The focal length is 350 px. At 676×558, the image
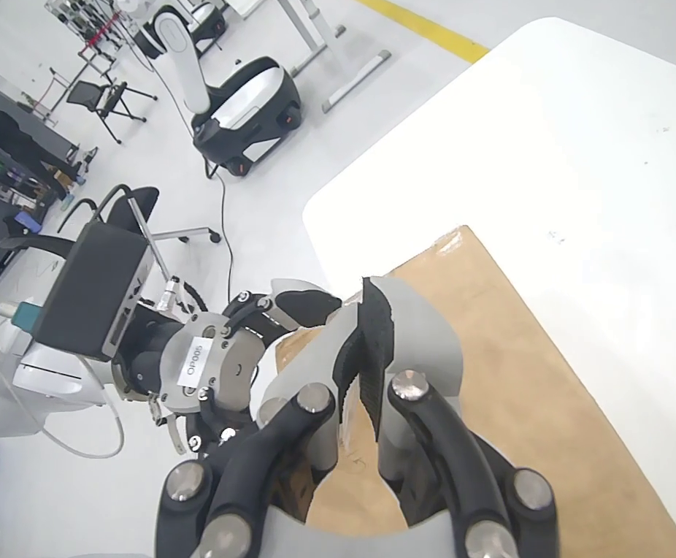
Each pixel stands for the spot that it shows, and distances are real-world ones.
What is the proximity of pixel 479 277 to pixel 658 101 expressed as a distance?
1.345 ft

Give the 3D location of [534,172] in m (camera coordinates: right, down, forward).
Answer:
(0.276, -0.154, 0.483)

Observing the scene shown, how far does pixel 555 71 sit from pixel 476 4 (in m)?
1.696

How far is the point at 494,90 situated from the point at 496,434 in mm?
598

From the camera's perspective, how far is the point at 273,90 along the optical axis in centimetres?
199.0

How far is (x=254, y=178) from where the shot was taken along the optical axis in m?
2.256

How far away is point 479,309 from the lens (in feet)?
0.885

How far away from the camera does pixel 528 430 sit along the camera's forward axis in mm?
211

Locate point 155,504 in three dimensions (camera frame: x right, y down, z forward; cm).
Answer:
(-81.0, 98.9, 148.9)

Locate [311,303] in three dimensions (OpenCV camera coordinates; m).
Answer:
(-0.020, 0.017, 0.242)

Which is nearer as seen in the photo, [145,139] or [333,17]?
[333,17]

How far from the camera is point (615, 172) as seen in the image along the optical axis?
0.414m

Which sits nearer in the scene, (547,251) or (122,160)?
(547,251)

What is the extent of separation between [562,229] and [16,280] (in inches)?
215.38

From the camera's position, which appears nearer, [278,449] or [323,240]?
[278,449]

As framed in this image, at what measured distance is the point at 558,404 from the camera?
0.209 m

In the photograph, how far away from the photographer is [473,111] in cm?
60.4

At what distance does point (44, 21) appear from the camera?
5.154m

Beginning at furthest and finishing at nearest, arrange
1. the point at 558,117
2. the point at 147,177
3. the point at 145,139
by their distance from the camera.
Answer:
the point at 145,139
the point at 147,177
the point at 558,117

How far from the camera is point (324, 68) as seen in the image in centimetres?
238.4

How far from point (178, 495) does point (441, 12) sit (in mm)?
2481

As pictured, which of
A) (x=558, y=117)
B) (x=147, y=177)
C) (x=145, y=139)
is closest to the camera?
(x=558, y=117)

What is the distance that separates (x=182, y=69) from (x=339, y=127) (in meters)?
0.859
